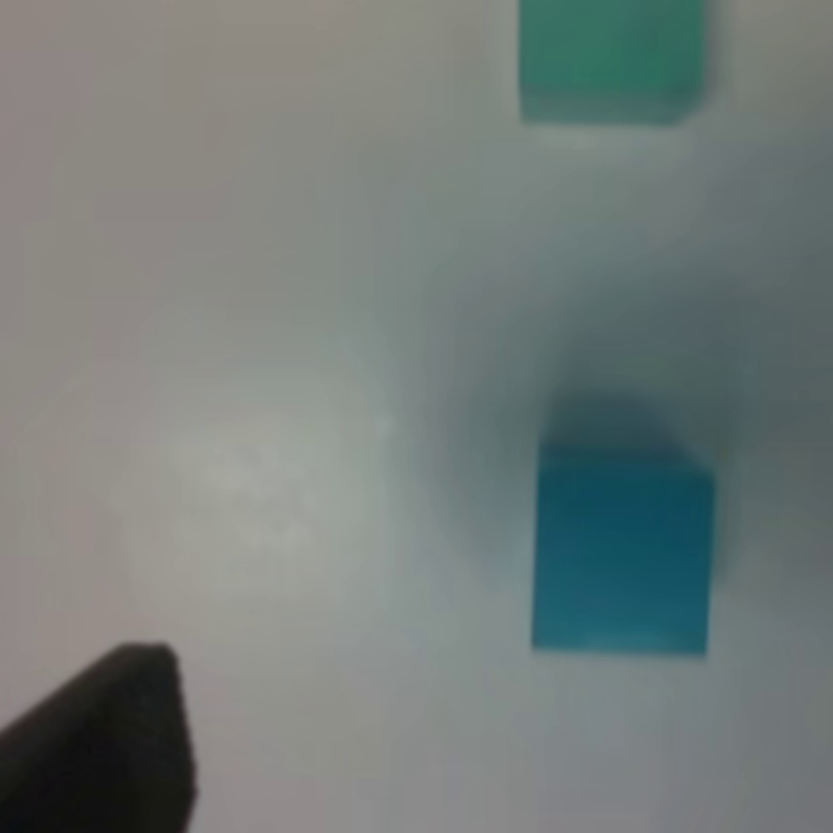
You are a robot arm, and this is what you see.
(1) Q: fingertip offset to the teal-green cube in gripper frame?
1. right: 2 cm, up: 6 cm and forward: 15 cm 2. right: 2 cm, down: 6 cm and forward: 15 cm
Solution: 1
(2) Does reaching the blue block at pixel [625, 519] mean moving the hand left or right?
1. right 2. left
Solution: 1
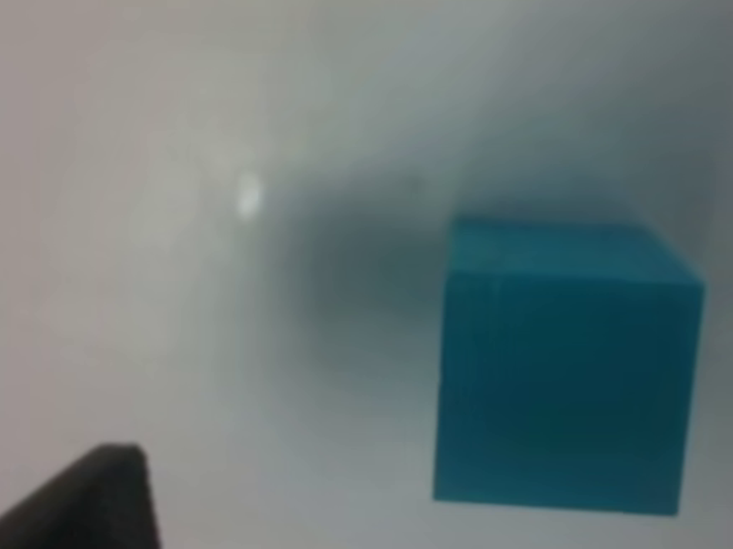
(3) Q: fingertip offset to the blue block in gripper frame, in centimetres? Roughly is fine.
Solution: Right: 2 cm, up: 1 cm and forward: 2 cm.
